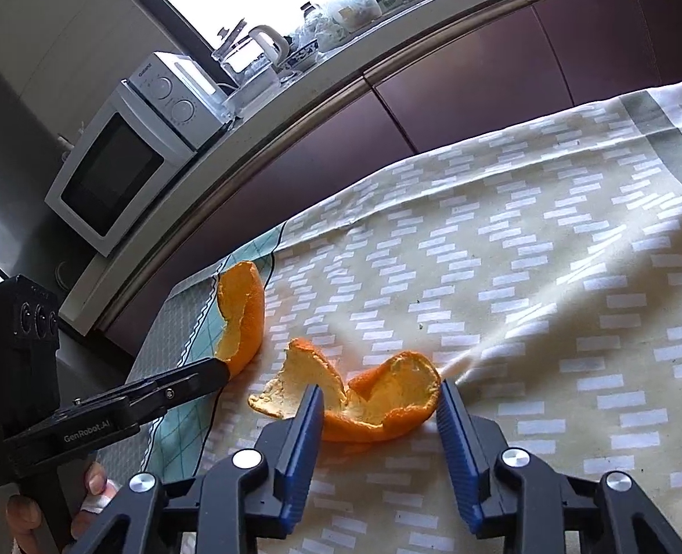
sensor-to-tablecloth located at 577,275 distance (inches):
4.6
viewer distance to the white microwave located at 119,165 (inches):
26.3
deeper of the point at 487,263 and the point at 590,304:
point at 487,263
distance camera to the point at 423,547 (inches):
3.6
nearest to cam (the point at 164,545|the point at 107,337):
point at 164,545
